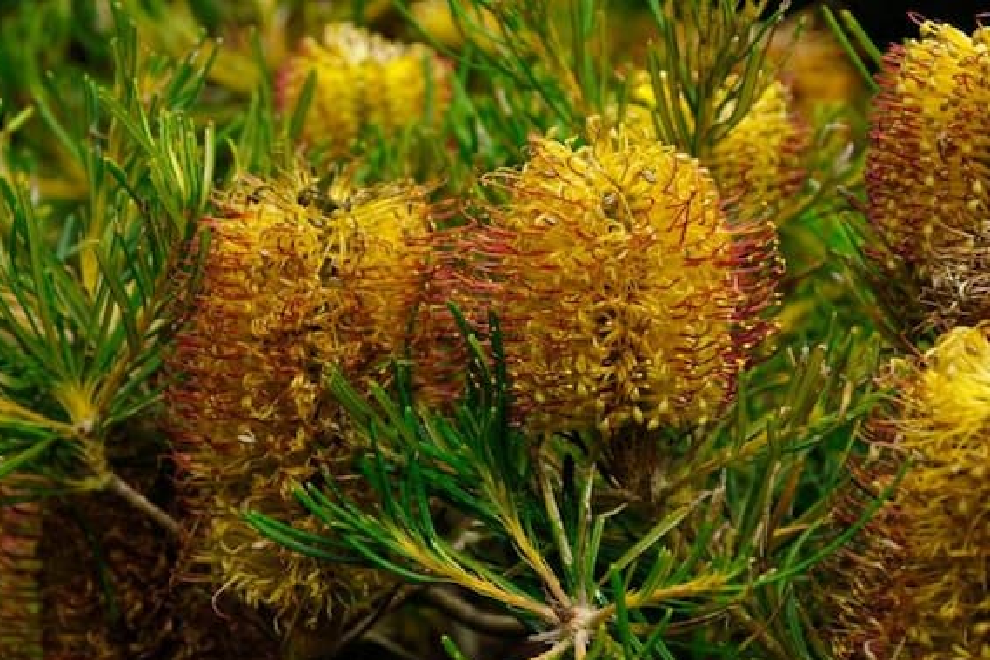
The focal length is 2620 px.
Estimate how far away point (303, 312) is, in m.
0.649
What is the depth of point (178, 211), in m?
0.692
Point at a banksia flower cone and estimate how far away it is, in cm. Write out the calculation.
Position in the image: (280, 364)
Edges: (235, 591), (333, 183)
Apparent size = √((333 - 235)² + (591 - 183)²) = 420 px
Actual size ≈ 10.5 cm
Depth = focal length × actual size / apparent size = 2620 × 10.5 / 420 = 65.5 cm
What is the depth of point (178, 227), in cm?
69.5
